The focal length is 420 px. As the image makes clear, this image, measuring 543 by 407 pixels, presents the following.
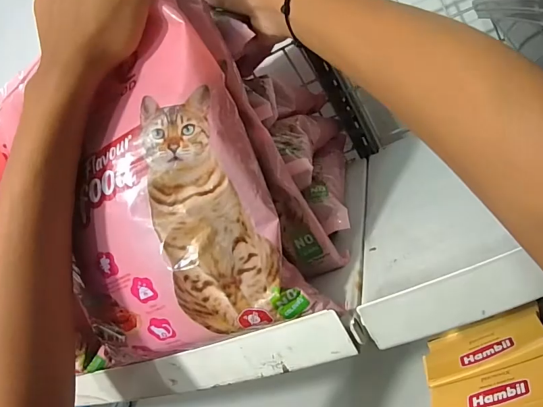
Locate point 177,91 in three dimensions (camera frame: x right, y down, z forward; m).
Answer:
(-0.056, -0.069, 0.243)

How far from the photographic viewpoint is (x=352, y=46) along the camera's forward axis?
0.735 ft

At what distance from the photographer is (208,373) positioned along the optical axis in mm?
280

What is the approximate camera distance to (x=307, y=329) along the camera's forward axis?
245 mm

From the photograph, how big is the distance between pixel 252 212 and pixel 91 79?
134mm

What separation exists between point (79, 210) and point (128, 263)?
52 mm

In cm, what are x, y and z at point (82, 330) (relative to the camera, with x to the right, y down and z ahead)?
(-16.3, 10.8, 31.8)

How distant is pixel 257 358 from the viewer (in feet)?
0.868

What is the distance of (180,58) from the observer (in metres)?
0.248

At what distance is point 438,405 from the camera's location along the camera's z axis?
0.272 meters

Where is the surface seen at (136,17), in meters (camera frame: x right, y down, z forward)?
(-0.087, -0.123, 0.243)

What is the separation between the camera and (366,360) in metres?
0.606

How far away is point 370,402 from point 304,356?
349 millimetres

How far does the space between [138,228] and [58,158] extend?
0.067m

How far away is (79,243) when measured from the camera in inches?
10.38

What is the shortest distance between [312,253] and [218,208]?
0.296ft

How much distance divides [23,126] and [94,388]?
0.806ft

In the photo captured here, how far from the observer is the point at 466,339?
31.7 cm
